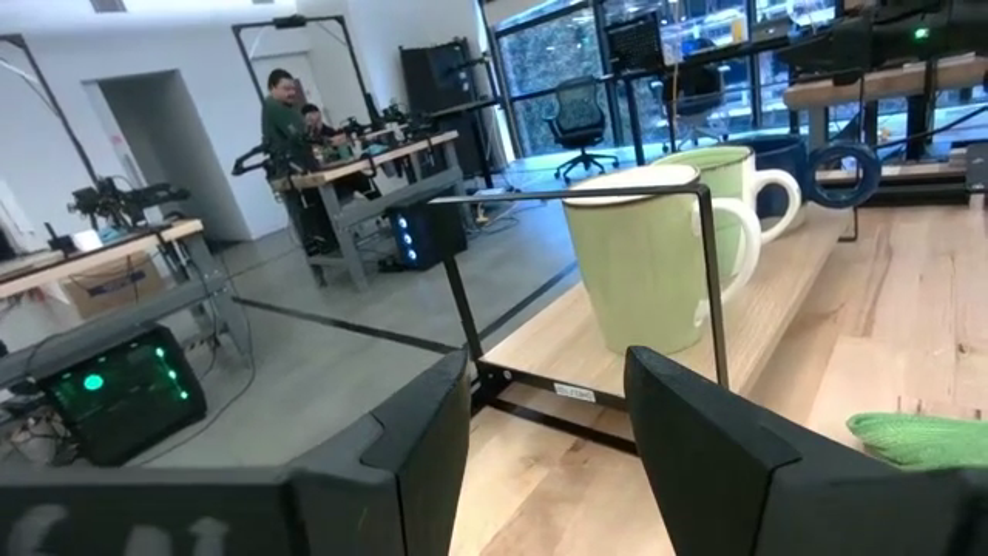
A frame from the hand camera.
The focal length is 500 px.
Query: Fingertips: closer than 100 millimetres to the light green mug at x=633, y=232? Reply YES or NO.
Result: NO.
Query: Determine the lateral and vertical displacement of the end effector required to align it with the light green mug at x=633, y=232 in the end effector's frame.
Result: 74 millimetres to the right / 22 millimetres down.
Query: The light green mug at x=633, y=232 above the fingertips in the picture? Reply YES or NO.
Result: YES.
